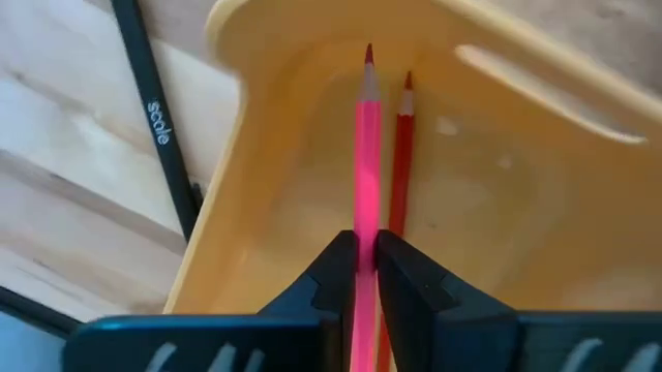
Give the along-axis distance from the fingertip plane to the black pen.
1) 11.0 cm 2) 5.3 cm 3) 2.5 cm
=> 2)
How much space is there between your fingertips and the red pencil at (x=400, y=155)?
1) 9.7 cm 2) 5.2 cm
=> 2)
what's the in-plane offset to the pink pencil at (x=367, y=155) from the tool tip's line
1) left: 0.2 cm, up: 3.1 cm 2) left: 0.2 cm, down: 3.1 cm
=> 1)
